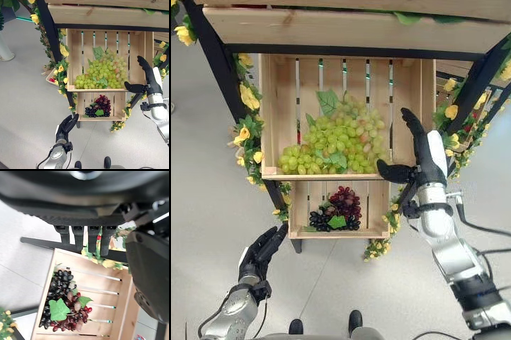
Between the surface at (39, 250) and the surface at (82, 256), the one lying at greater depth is the surface at (39, 250).
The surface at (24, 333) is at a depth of 669 millimeters.
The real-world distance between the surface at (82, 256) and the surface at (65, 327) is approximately 253 millimeters.
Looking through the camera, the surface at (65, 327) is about 359 millimeters away.
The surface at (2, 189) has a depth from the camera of 50 millimeters.
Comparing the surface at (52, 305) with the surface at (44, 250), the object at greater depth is the surface at (44, 250).
